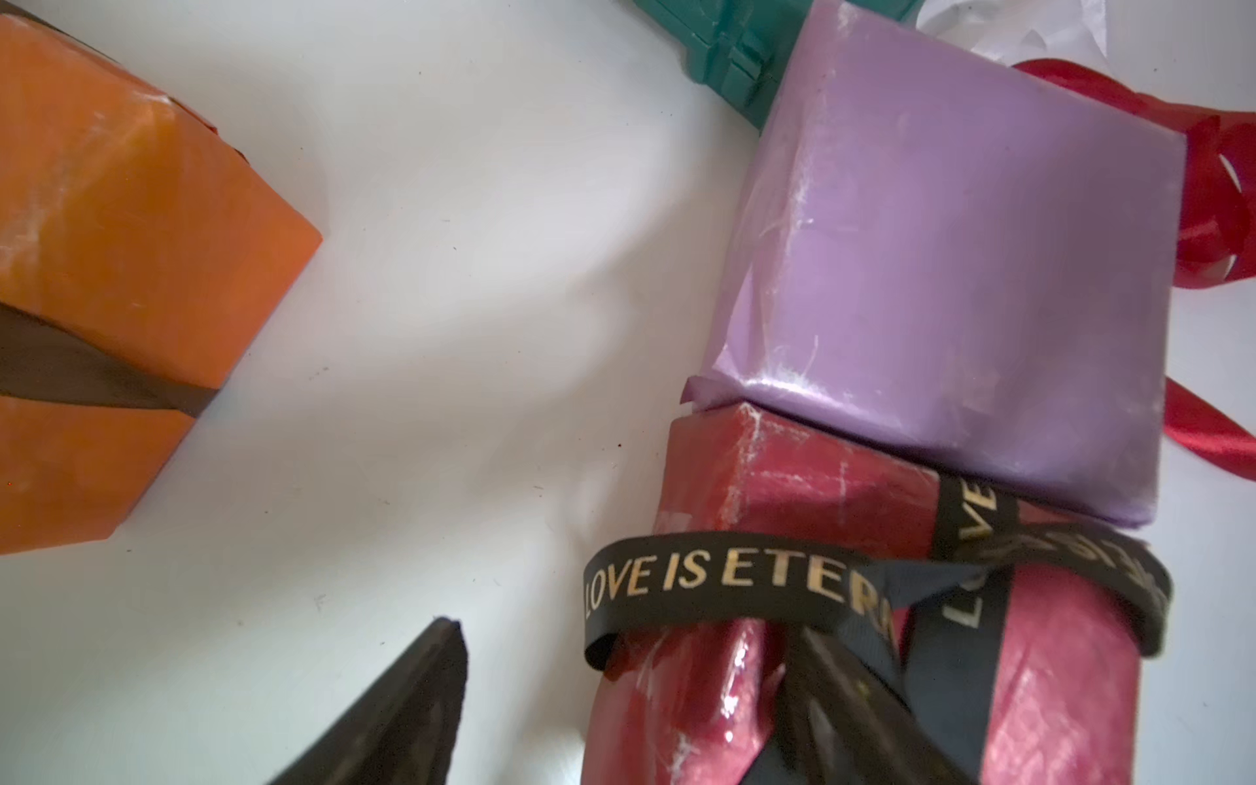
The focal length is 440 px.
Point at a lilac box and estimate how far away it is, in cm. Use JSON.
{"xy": [944, 303], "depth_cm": 13.3}
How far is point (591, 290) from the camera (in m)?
0.201
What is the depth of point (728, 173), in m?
0.219
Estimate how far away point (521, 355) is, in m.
0.194
